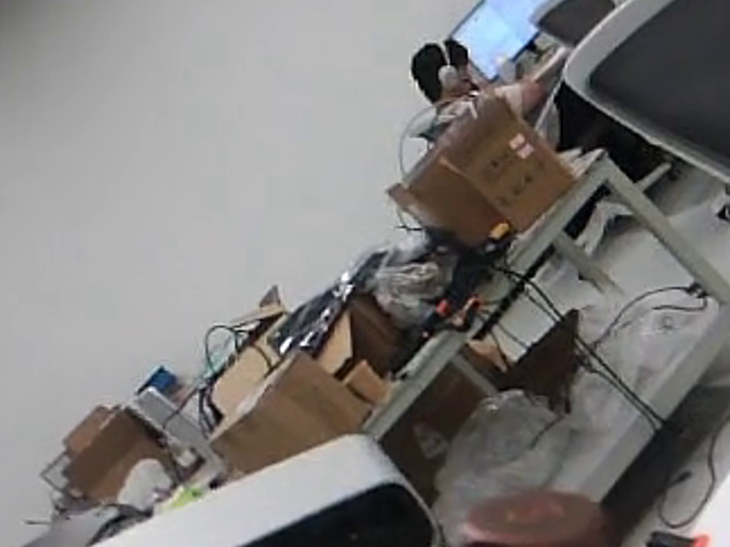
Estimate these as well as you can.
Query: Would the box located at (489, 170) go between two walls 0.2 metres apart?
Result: no
